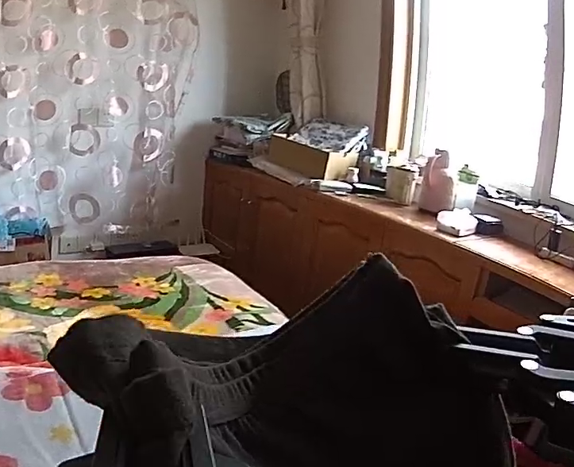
**Question:** I need to know: is the surface at <372, 129> nearer the camera than the surface at <161, 410> is?
**Answer:** no

**Question:** Determine whether the surface at <377, 215> or the surface at <151, 193> is closer to the camera.
**Answer:** the surface at <377, 215>

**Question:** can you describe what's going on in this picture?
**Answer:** it's a bedroom with a bed covered in a colorful flower print, and a piece of dark fabric is up close in front of the camera. a long wooden cabinet runs along the wall beneath a bright window, with boxes, bottles and other clutter on top. part of a black gripper shows at the right edge.

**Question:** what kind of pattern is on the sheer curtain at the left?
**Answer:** circles and rings

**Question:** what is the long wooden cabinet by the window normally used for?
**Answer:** storing things

**Question:** Is the camera closer to the bed at <8, 444> than to the surface at <56, 102>?
**Answer:** yes

